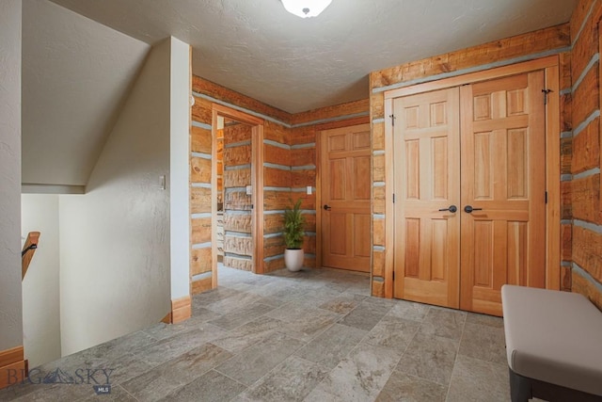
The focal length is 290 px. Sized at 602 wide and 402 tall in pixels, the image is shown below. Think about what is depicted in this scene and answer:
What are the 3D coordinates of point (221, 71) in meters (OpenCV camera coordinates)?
(-0.83, -1.35, 2.99)

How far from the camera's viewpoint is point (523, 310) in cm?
137

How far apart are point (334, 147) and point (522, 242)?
2533 mm

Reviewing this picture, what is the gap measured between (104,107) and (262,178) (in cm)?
197

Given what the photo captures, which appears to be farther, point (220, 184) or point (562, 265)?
point (220, 184)

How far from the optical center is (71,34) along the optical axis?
6.81 feet

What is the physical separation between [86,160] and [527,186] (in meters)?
4.15

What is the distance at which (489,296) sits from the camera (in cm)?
249

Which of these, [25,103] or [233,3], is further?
[25,103]

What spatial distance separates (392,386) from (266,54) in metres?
2.69

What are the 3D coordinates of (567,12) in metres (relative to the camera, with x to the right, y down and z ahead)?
(1.91, -1.35, 2.05)

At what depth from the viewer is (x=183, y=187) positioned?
238 cm

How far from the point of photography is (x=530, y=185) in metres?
2.33

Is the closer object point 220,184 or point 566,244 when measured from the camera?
point 566,244

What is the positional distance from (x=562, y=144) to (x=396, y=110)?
1.33 m

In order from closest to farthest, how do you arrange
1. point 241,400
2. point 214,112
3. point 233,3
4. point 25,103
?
1. point 241,400
2. point 233,3
3. point 25,103
4. point 214,112

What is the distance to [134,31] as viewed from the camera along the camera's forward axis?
223cm

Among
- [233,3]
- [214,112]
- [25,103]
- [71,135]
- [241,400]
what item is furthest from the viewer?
[214,112]

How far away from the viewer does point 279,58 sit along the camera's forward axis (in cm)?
270

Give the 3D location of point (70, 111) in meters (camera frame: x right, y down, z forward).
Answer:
(-2.01, -0.78, 2.49)

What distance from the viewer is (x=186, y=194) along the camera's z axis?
2.41 m

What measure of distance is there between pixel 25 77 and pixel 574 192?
4.15 metres

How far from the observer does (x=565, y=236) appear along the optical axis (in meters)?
2.18
